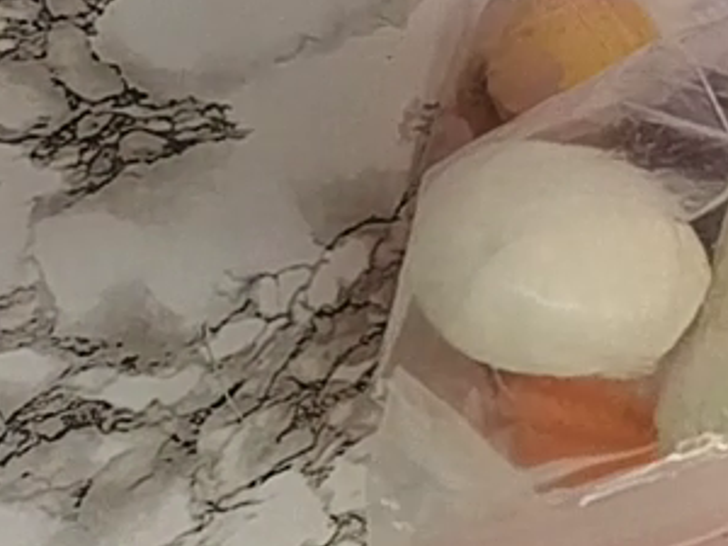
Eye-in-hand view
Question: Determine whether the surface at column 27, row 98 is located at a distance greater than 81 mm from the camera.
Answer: yes

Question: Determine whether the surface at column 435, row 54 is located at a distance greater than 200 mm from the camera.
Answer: yes

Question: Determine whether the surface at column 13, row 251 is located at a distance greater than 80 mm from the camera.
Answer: yes

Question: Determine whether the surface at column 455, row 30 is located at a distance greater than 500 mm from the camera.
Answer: no

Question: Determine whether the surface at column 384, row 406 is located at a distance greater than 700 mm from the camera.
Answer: no

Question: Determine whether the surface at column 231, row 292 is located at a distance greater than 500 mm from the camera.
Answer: no

